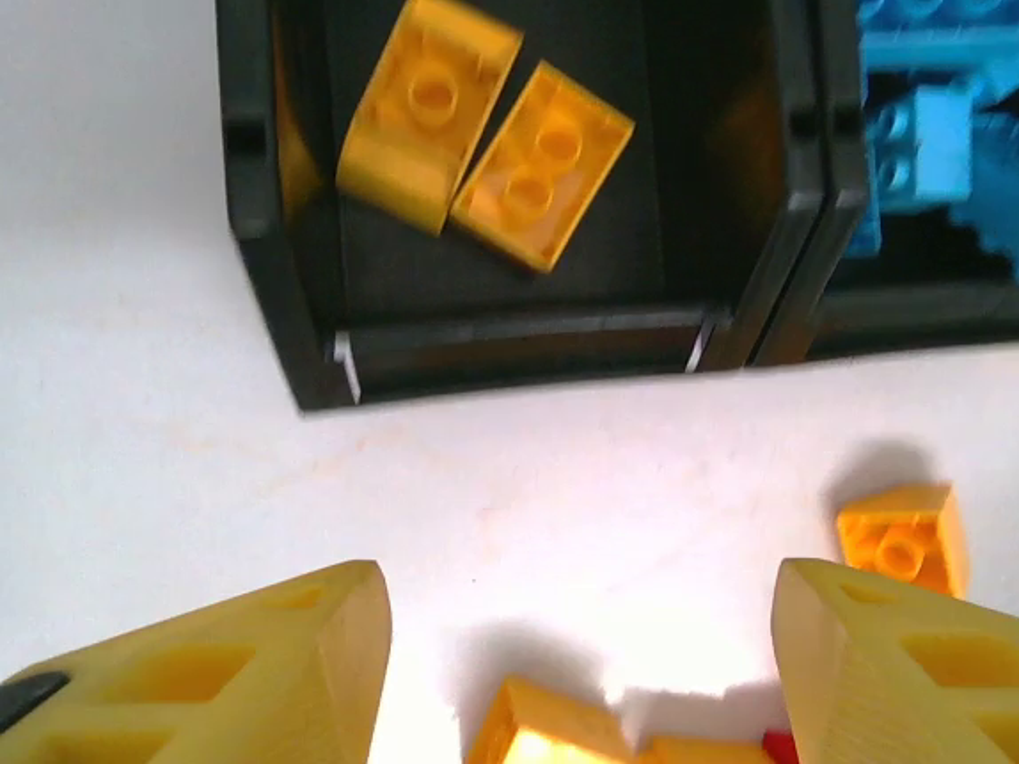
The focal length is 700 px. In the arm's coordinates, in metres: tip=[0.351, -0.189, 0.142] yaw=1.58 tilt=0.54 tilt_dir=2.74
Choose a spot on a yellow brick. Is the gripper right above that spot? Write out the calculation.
Yellow brick: at (540, 732)
Where the gripper would land: (486, 470)
Offset right in the image ≈ 0.010 m
Offset up in the image ≈ -0.067 m
Image right, in the arm's axes = (cos(yaw), sin(yaw)) = (cos(1.58), sin(1.58)) = (-0.009, 1.000)
Image up, in the arm's axes = (-sin(yaw), cos(yaw)) = (-1.000, -0.009)
Move = offset right · image right + offset up · image up = 0.010 · (-0.009, 1.000) + (-0.067) · (-1.000, -0.009) = (0.067, 0.011) m
Goal = tip + move = (0.351, -0.189) + (0.067, 0.011) = (0.418, -0.178) m
Distance to move = √(0.067² + 0.011²) = 0.068 m
Lined up (within 0.02 m)? 0.068 ≥ 0.02, so no
